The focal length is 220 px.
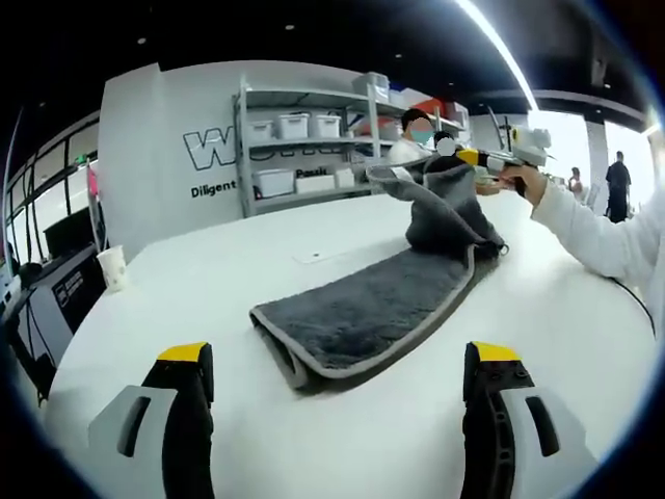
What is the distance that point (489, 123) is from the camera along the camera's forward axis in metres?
4.38

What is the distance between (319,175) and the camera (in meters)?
2.84

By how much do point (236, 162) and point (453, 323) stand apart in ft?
8.53

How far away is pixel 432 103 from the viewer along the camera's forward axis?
386.7cm

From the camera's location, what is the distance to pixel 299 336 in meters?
0.15

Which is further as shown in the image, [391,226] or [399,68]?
[399,68]

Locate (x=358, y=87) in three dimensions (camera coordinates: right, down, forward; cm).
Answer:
(30.7, -222.8, 244.3)

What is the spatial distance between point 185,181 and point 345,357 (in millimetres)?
2568

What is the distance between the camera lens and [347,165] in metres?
2.81

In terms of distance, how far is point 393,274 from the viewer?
0.26 metres

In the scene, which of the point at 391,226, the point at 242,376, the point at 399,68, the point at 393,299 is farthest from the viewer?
the point at 399,68

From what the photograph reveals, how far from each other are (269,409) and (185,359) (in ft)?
0.26

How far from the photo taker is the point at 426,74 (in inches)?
111.12

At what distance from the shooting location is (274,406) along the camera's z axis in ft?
0.40

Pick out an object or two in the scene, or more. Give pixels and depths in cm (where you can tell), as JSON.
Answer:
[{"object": "paper cup", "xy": [112, 268]}, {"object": "white worktop", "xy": [208, 280], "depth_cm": 32.5}]

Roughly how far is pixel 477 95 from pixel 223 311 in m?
5.96

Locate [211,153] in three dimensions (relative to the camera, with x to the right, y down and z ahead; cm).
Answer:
(-140.1, -106.9, 200.5)

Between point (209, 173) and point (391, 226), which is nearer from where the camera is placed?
point (391, 226)
